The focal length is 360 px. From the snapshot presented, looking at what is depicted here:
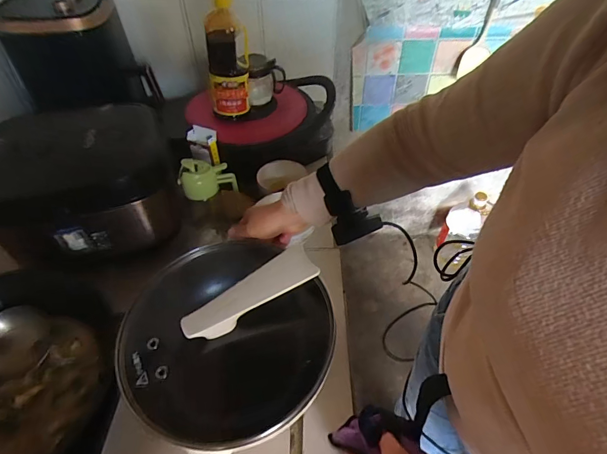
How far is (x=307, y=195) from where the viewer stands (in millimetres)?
482

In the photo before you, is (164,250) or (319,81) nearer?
(164,250)

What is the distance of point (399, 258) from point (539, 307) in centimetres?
132.3

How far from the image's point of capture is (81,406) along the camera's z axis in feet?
1.553

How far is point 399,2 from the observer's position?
93.1cm

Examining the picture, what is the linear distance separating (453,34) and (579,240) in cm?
101.1

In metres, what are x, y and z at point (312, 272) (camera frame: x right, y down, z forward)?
(0.011, 0.056, 0.441)

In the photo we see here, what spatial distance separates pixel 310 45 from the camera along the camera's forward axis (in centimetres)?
108.3

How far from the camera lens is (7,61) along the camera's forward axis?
79.3 cm

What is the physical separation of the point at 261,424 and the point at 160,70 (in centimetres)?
91.4

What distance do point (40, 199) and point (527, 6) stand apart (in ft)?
3.882

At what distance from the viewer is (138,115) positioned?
72.8cm

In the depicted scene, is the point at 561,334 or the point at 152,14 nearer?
the point at 561,334

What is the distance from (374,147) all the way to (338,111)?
2.653 feet

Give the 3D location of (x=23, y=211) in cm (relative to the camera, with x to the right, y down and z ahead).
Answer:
(-41.3, -2.3, 54.3)

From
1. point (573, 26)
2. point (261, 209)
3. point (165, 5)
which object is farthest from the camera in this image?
point (165, 5)

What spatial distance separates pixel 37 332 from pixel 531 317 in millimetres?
615

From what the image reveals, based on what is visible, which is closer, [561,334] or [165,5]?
[561,334]

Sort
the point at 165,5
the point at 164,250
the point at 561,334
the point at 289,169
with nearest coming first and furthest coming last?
the point at 561,334 < the point at 164,250 < the point at 289,169 < the point at 165,5

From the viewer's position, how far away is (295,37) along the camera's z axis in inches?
40.68

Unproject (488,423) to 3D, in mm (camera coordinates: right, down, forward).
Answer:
(153, 163, 297)

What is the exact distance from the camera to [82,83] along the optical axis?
89.2cm

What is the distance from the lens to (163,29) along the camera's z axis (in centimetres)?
101.5
